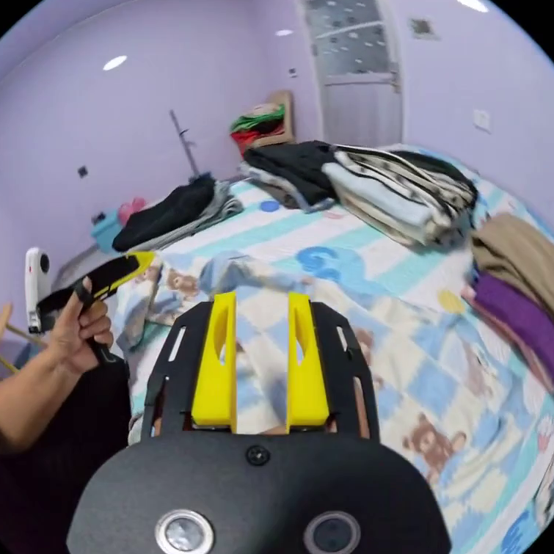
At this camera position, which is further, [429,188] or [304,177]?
[304,177]

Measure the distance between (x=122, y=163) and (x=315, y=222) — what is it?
7.700 ft

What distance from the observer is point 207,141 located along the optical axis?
1986 mm

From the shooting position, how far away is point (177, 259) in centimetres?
41.9

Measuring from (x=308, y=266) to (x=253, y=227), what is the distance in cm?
19.2

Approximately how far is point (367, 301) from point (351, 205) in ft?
0.975

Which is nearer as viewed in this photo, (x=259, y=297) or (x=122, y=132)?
(x=259, y=297)

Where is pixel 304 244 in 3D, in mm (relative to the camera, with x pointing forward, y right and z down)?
(448, 59, -71)

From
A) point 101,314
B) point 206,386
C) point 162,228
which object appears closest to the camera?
point 206,386

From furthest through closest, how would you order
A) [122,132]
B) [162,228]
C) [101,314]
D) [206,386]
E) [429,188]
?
[122,132] → [162,228] → [429,188] → [101,314] → [206,386]

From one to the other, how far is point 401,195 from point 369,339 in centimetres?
32.8

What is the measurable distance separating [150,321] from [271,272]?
24.5cm

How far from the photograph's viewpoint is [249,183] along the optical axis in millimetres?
712

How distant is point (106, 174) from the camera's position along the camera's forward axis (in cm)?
161.5

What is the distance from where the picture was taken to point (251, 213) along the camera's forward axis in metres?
0.560

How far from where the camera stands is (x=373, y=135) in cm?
130.6

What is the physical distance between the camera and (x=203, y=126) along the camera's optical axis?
6.084 ft

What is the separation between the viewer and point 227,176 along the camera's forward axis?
234.2cm

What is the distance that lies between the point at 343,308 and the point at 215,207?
424 mm

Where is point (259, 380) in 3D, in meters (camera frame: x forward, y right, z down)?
(0.242, -0.021, 0.131)

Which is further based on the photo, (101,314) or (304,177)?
(304,177)

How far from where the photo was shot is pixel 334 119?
1.533m

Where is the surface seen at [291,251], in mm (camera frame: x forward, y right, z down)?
(436, 31, -55)
